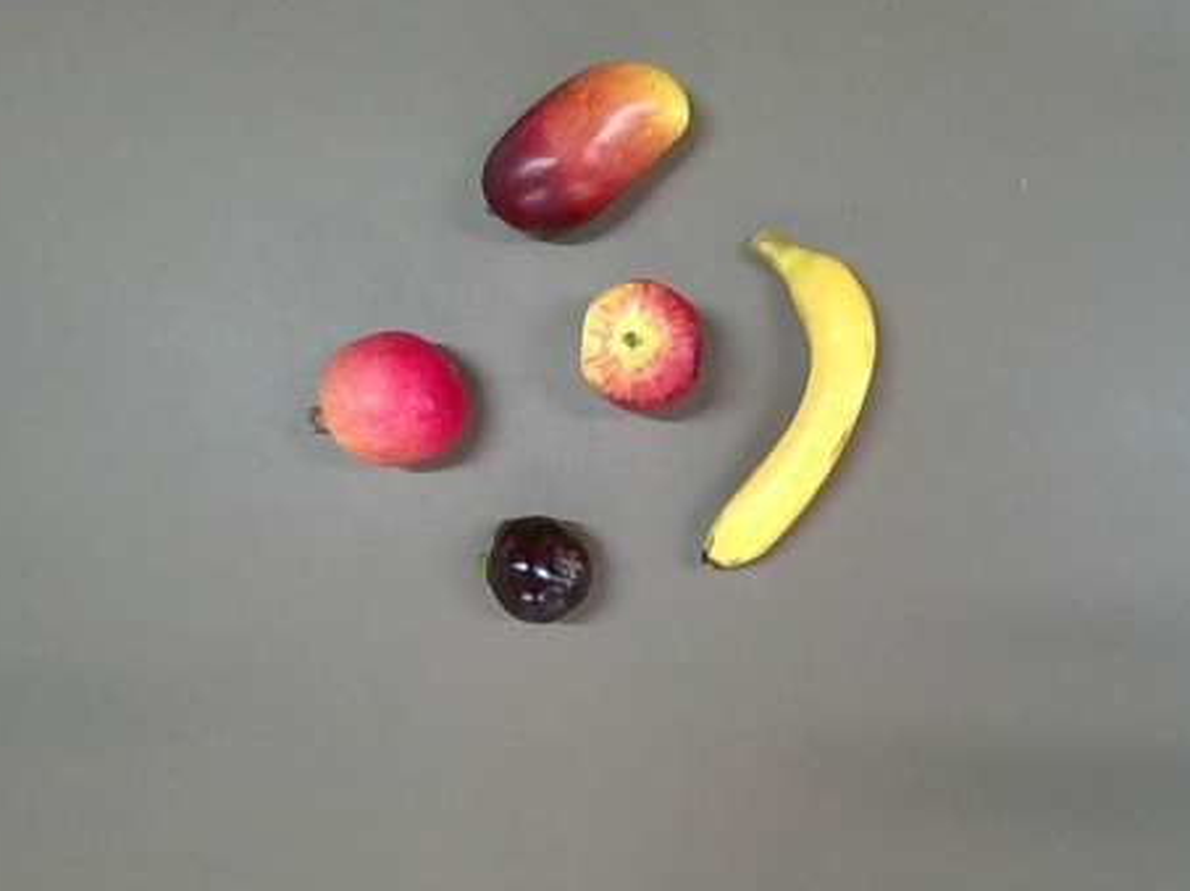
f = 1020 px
1. Judging by the image, how wide do you think the bigger all-red fruit at (390, 395) is? Reply in plain English.
roughly 78 millimeters
2. What would you say the width of the dark fruit at (534, 566) is? Reply in plain English.
It measures about 62 millimeters.
3. Could you tell me the width of the red fruit at (639, 342)? Reply in plain English.
Roughly 62 millimeters.
4. Could you estimate how far the dark fruit at (534, 566) is from the camera? Reply in plain English.
Estimated at 565 millimeters.
